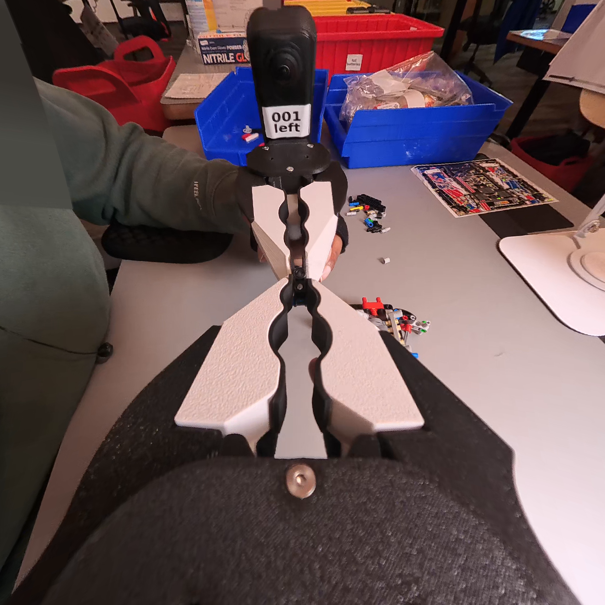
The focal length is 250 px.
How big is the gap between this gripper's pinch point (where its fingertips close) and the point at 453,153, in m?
0.542

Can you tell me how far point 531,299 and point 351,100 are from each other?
0.459 meters

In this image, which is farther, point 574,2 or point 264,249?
point 574,2

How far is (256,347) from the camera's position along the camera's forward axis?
0.282ft

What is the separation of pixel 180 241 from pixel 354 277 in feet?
0.807

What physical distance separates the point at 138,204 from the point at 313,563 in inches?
16.52

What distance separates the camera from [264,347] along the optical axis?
8.6cm

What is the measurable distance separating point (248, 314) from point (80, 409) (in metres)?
0.255

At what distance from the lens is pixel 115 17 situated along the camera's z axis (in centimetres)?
360.5

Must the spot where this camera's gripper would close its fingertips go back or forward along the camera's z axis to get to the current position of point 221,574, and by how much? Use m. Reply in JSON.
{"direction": "back", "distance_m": 0.114}

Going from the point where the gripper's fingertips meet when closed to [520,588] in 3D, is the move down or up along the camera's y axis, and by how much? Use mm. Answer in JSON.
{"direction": "down", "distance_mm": 57}

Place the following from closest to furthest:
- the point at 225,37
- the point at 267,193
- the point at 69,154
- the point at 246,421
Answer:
the point at 246,421 → the point at 267,193 → the point at 69,154 → the point at 225,37

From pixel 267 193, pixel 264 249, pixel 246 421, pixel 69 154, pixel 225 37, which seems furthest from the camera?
pixel 225 37

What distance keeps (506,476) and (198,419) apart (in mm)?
71

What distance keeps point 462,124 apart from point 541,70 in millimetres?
1808

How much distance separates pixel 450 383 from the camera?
0.257 m

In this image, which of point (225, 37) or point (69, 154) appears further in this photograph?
point (225, 37)

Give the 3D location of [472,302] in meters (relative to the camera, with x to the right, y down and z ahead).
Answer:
(0.212, -0.001, 0.318)

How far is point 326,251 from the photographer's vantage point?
17.3 centimetres

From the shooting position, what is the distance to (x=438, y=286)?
333 mm

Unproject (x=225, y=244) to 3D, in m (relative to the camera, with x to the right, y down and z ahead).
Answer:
(-0.111, -0.084, 0.369)

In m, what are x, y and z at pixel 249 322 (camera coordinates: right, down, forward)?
(-0.021, 0.008, 0.098)

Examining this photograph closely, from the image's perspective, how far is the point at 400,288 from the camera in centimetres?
33.0

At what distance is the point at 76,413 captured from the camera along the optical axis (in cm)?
24.0

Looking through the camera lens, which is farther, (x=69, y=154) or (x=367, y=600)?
(x=69, y=154)

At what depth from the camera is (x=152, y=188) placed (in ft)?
1.107

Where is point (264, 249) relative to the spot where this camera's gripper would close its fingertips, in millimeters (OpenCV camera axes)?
(-26, -22, 22)
